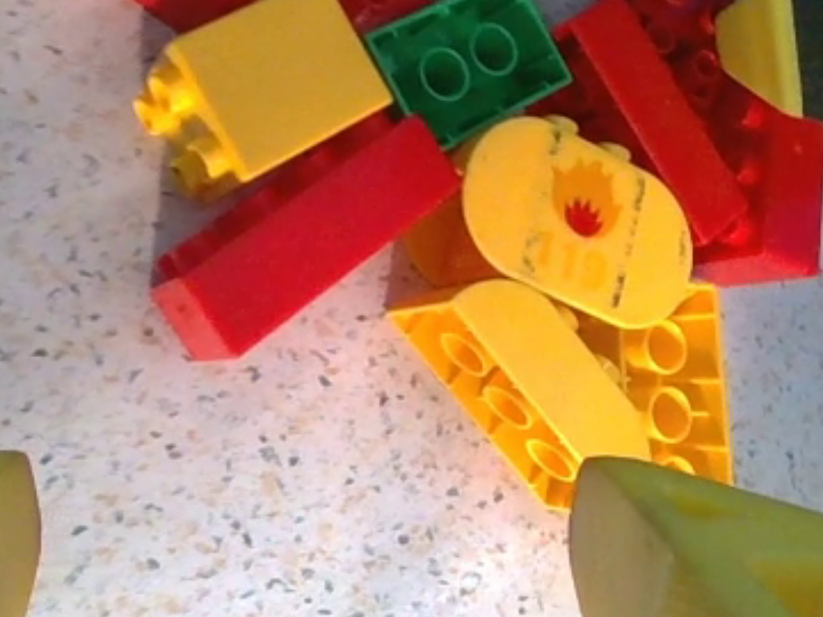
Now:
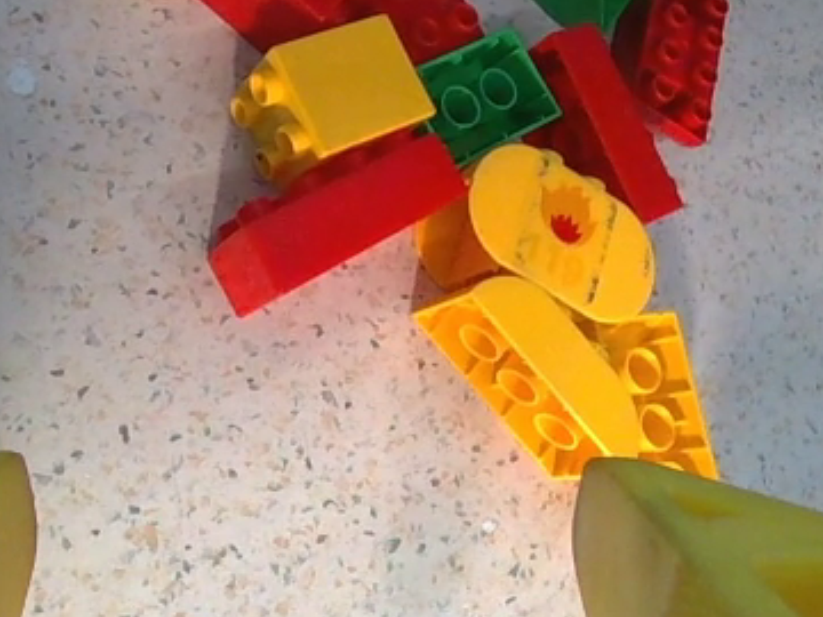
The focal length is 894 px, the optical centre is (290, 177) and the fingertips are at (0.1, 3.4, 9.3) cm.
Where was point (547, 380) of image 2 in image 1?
[539, 407]
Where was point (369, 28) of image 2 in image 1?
[298, 0]
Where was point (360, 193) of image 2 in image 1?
[325, 209]
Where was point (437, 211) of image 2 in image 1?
[421, 219]
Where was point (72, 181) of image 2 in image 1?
out of view
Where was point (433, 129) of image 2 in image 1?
[409, 110]
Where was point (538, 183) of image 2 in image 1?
[548, 165]
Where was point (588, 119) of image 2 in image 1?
[602, 84]
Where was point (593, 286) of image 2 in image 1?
[618, 286]
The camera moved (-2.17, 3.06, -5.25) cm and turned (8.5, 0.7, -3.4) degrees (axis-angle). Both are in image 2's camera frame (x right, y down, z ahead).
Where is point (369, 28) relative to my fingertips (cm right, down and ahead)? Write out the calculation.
In image 1: (298, 0)
Lens distortion: small
With the camera's turn undone = (298, 0) rotated by (-8.5, -0.7, 3.4) degrees = (293, 135)
Parallax in y = 135 - 28 = 107 px
Pixels from centre = 135 - 177 = -42 px
Depth = (focal length * move down - pixels from centre * move ahead) / parallax = (894 * 3.06 - (-42) * (-5.25)) / 107 = (2735.64 - 220.5) / 107 = 2515.14 / 107 = 23.5 cm
Right of the camera = (x - centre x) * depth / focal length = (369 - 290) * 23.5 / 894 = 2.1 cm
Down from the camera = (y - centre y) * depth / focal length = (28 - 177) * 23.5 / 894 = -3.9 cm
Offset = (right, down, depth) - fingertips = (2.1, -3.9, 23.5) - (0.1, 3.4, 9.3) = (2.0, -7.3, 14.2) cm
Between the fingers? no
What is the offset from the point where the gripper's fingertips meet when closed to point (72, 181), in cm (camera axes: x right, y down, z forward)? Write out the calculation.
In image 1: out of view, so can't triangulate
Depth by eye: about 23.1 cm
Right of the camera = (x - centre x) * depth / focal length = (72 - 290) * 23.1 / 894 = -5.6 cm
Down from the camera = (y - centre y) * depth / focal length = (181 - 177) * 23.1 / 894 = 0.1 cm
Offset = (right, down, depth) - fingertips = (-5.6, 0.1, 23.1) - (0.1, 3.4, 9.3) = (-5.7, -3.3, 13.8) cm
Between the fingers? no
